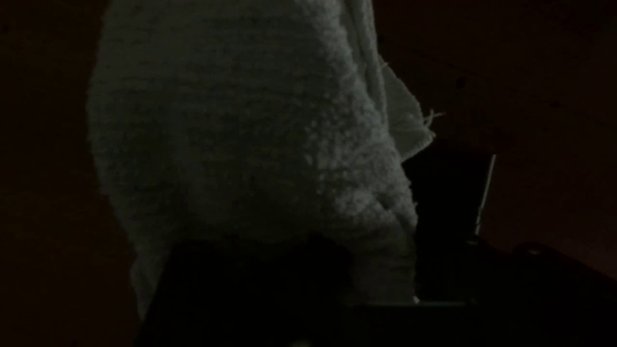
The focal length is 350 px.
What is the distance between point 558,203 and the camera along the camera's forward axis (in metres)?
0.290

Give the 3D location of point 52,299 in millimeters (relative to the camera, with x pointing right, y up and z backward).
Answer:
(-207, -100, -285)

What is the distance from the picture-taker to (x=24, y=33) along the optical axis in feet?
0.782

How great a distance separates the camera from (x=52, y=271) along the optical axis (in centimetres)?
27.9

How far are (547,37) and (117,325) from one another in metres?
0.404

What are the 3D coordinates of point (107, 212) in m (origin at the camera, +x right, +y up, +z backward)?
(-0.155, -0.028, -0.271)

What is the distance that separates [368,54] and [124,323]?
0.293m

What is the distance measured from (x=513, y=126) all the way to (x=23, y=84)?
1.172 feet

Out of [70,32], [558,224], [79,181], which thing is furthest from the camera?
[558,224]

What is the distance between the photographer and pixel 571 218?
0.965ft

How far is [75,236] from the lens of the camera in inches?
10.79

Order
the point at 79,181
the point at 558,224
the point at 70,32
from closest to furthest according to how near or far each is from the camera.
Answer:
the point at 70,32 → the point at 79,181 → the point at 558,224

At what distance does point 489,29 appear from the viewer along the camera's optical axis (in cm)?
25.5

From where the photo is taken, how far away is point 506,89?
266 mm

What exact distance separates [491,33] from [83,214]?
332 millimetres

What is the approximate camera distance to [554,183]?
0.286 metres

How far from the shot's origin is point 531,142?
277 millimetres

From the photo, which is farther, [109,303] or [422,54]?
[109,303]

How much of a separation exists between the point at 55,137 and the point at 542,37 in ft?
1.184

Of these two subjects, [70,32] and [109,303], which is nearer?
[70,32]

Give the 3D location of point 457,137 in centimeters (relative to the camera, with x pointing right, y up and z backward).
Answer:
(11.4, 2.9, -27.3)
